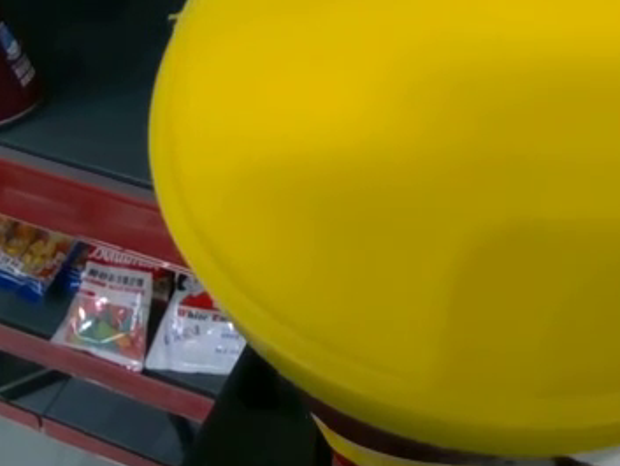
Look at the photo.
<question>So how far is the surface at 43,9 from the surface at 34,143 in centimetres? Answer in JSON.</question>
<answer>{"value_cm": 14.1}</answer>
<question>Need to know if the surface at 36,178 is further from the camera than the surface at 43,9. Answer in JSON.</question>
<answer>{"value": false}</answer>
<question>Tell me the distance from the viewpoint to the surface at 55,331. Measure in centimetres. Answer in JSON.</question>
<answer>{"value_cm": 76.9}</answer>
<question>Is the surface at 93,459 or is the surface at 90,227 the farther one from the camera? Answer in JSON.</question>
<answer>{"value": "surface at 93,459"}</answer>
